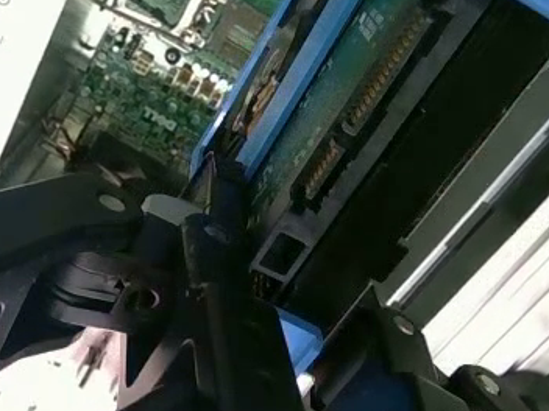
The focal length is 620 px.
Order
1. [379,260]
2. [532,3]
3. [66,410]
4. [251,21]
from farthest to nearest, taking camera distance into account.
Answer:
1. [66,410]
2. [251,21]
3. [379,260]
4. [532,3]

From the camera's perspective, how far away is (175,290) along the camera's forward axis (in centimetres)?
11.0

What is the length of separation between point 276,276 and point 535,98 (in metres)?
0.284

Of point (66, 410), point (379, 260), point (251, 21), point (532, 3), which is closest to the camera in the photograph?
point (532, 3)

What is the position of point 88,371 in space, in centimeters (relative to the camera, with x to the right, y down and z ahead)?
(-17.8, 15.8, 57.0)

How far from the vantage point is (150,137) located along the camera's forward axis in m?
0.474

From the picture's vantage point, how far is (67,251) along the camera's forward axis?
96 millimetres

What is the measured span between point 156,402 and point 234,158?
0.090 m

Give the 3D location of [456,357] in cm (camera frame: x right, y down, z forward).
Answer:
(17.7, 14.9, 60.6)

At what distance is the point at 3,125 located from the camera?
32.0cm

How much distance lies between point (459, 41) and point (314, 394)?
7.1cm

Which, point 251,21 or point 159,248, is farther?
point 251,21

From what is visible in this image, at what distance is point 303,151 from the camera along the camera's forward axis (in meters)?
0.120

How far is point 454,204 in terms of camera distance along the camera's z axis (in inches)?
14.27

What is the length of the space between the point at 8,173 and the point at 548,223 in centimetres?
43.3

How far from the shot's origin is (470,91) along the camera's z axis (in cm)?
10.5

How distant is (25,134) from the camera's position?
1.232 feet

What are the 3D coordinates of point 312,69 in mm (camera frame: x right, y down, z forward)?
(8, -29, 135)

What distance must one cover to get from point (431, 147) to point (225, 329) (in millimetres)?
49

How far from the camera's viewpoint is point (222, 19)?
17.16 inches

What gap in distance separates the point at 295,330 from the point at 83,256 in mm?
44

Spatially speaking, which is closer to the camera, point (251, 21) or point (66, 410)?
point (251, 21)

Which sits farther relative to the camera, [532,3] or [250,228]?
[250,228]
